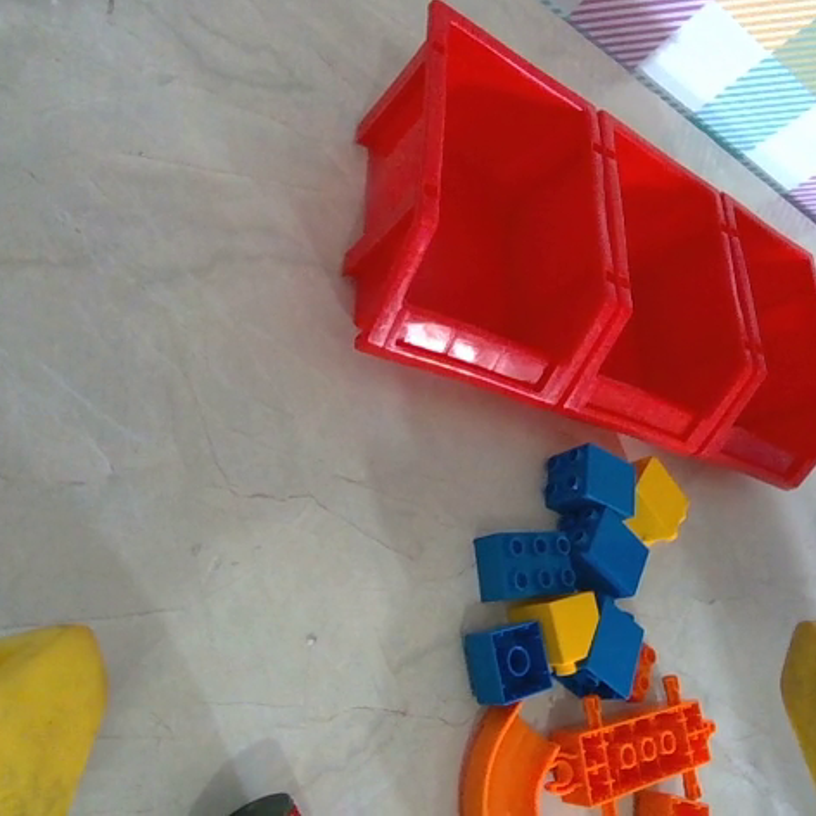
How far does the blue block at (505, 659) sit from the gripper fingertips? Give it in centimeters. Reply in plain English.
I'd put it at 23.2 cm.
Depth reading at the blue brick at (586, 474)? Give it in centimeters. Reply in plain English.
Roughly 36.5 cm.
Up or down, going by the wrist camera, to point the end effector at the orange lego at (609, 763)? Reply in plain English.
That's a move down.
What lateral offset do the fingertips have to make up to be aligned with the orange lego at (609, 763)? Give it in centimeters. Reply in plain English.
Looks like 8.3 cm to the right.
